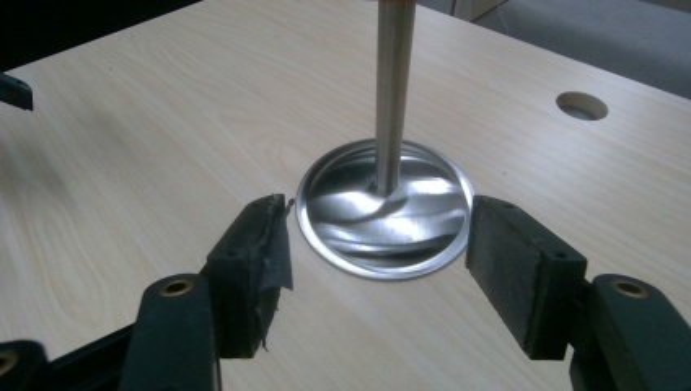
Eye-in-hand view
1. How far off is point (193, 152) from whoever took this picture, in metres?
It's roughly 0.338 m from the lens.
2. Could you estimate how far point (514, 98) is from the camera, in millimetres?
The camera is 372 mm from point (514, 98).
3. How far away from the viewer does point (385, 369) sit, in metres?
It's 0.215 m away.
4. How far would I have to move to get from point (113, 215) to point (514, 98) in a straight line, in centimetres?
Roughly 39.8 cm in a straight line.
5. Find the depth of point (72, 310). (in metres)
I'd say 0.245 m.
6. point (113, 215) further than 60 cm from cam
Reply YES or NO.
NO
